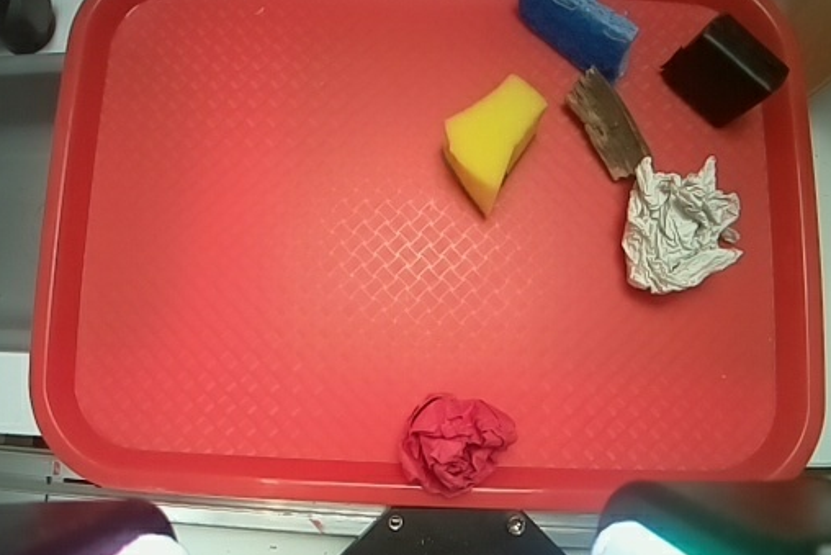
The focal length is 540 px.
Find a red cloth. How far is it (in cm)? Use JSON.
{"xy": [458, 444], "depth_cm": 26.3}
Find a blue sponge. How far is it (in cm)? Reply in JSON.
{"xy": [579, 22], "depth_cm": 28.4}
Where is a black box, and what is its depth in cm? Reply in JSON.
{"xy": [723, 71], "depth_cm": 26.7}
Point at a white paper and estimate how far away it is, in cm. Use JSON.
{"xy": [679, 228], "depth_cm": 27.6}
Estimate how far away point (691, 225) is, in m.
0.277
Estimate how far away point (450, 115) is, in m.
0.306
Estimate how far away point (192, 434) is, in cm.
29.2
